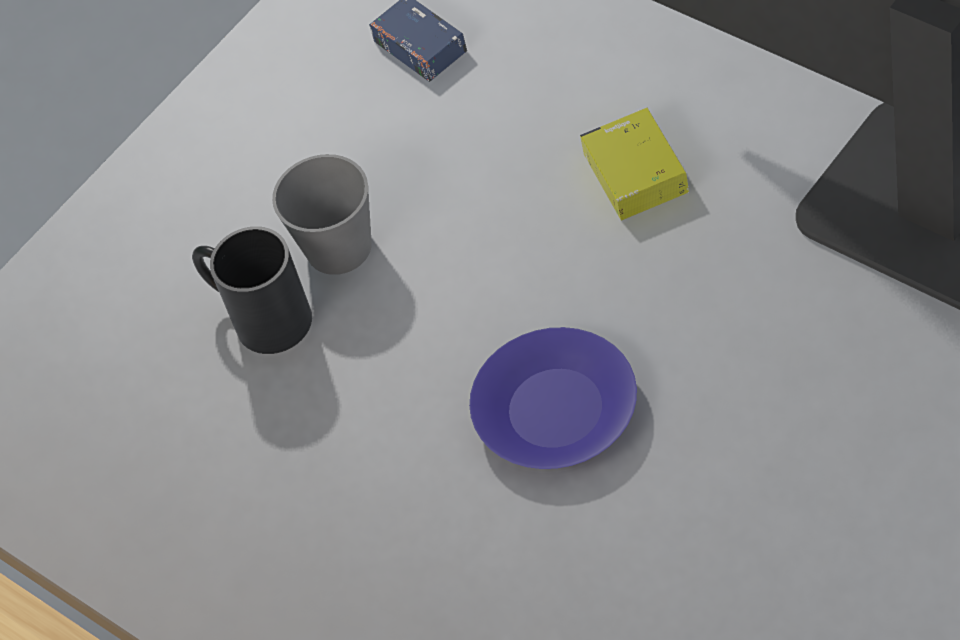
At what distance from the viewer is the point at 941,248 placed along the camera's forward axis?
216.9cm

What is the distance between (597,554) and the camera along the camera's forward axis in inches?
81.20

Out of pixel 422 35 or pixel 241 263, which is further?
pixel 422 35

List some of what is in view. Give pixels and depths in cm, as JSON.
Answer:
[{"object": "mug", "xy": [258, 288], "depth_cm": 215.4}, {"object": "cup", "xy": [326, 211], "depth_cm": 229.0}]

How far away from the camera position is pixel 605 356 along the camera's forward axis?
2.154 m

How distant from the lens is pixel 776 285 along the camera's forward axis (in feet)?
7.175

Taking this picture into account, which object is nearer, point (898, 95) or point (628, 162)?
point (898, 95)

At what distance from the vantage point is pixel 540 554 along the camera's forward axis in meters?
2.071

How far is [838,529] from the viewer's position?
80.32 inches

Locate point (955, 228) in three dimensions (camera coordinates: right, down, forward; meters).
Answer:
(0.406, -0.078, 2.161)

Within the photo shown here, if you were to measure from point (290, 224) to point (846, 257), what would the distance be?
48.4 cm

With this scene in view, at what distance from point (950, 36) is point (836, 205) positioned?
28.7 cm

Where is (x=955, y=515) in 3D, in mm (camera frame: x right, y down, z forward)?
(381, 157, 2031)

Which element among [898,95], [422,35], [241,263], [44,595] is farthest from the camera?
[44,595]

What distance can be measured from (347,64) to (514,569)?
0.586 meters

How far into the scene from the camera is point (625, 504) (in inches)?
82.10

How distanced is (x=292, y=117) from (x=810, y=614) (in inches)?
28.38

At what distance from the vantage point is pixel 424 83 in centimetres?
238.4
